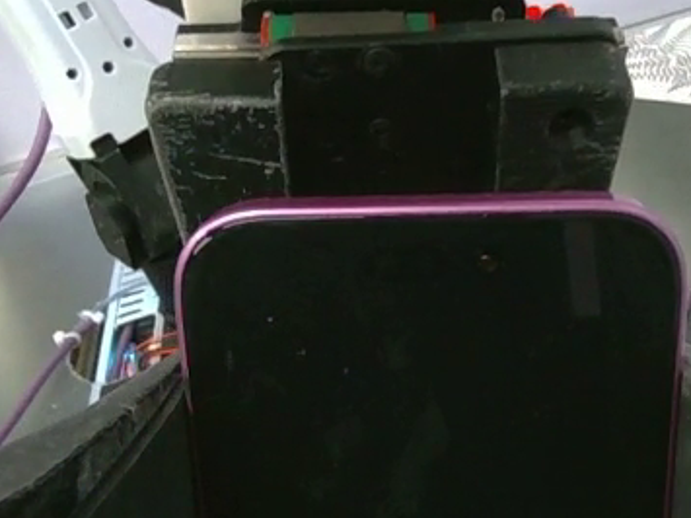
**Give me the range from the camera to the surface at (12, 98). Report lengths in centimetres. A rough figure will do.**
Around 80 centimetres.

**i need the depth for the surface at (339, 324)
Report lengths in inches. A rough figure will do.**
5 inches, roughly.

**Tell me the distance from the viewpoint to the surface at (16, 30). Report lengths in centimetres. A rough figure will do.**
The surface at (16, 30) sits about 44 centimetres away.

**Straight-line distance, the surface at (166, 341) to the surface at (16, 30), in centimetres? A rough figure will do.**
Straight line: 22 centimetres.

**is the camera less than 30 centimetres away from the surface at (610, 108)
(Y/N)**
Y.

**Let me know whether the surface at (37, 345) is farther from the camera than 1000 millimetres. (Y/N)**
N.

